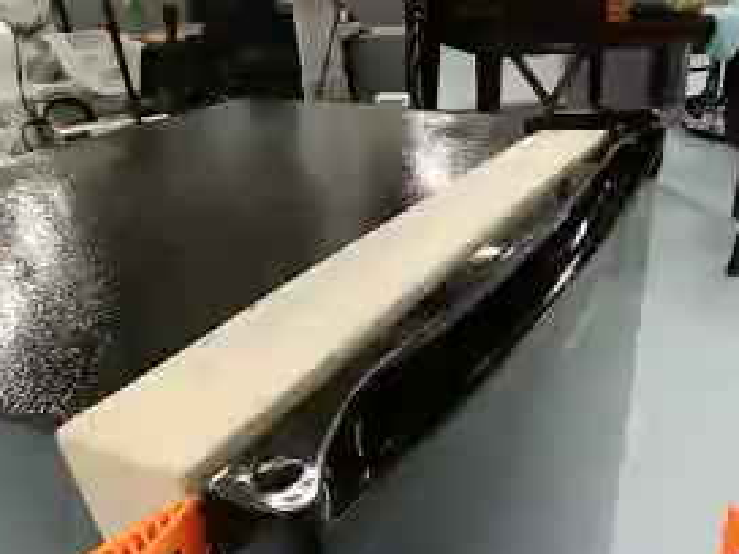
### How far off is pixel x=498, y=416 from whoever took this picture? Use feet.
0.9 ft

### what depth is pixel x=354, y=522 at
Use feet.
0.6 ft

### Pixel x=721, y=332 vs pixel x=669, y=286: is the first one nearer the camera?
Yes

